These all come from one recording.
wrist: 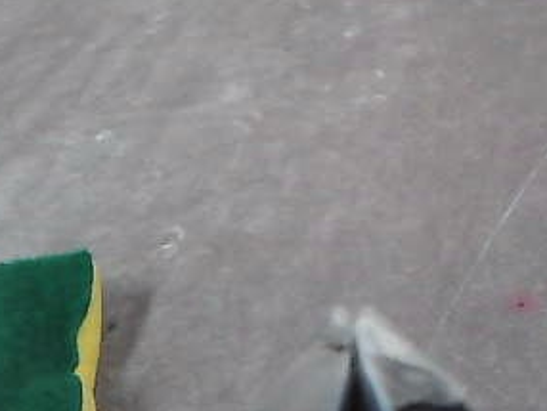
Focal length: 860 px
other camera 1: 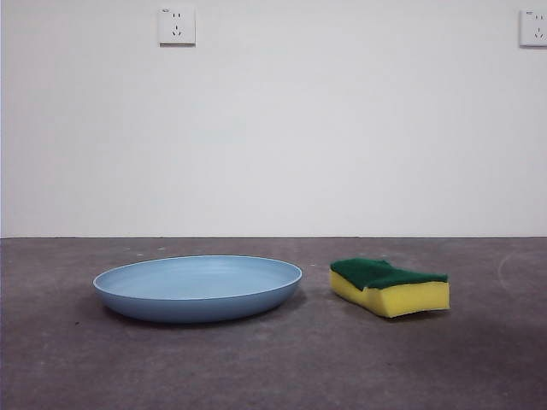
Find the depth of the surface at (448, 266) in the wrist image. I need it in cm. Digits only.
32.6

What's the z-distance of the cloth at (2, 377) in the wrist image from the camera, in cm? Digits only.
29.2

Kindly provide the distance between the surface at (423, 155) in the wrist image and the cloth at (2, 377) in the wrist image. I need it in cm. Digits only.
20.1

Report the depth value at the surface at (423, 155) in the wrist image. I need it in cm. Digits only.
39.2

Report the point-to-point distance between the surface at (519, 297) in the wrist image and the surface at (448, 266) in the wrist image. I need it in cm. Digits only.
3.3

